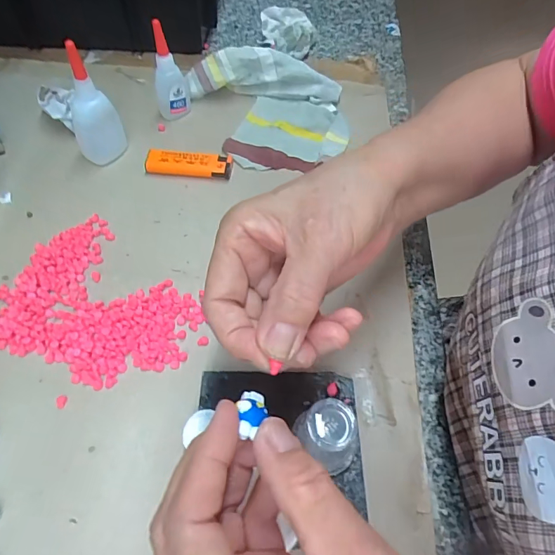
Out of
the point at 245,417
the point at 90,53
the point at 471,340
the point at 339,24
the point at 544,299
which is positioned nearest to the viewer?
the point at 245,417

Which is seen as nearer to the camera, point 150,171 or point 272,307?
point 272,307

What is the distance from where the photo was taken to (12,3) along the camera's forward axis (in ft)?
1.607

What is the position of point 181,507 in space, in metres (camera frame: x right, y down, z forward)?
(-0.030, 0.073, 0.129)

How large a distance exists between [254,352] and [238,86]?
0.382m

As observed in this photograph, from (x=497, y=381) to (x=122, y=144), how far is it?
15.04 inches

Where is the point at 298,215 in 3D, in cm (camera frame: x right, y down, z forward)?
(0.9, -2.8, 18.8)

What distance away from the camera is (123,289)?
1.053 feet

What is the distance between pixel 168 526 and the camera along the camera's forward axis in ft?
0.418

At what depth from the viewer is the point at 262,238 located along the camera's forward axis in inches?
7.48

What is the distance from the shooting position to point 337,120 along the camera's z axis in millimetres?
428

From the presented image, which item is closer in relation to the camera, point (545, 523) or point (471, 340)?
point (545, 523)

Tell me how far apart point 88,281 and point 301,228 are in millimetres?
217

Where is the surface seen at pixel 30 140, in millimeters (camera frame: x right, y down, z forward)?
(-252, -139, 417)

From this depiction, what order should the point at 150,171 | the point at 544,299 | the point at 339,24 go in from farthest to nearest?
the point at 339,24 → the point at 150,171 → the point at 544,299

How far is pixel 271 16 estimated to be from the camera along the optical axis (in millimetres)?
530

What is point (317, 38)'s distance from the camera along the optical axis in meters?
0.560

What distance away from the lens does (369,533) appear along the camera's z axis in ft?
0.421

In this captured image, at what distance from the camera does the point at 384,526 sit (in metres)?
0.234

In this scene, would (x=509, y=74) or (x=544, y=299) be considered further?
(x=509, y=74)

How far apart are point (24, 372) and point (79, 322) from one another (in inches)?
1.88

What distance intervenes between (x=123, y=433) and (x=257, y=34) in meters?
0.547

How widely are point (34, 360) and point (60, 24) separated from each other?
0.447 m
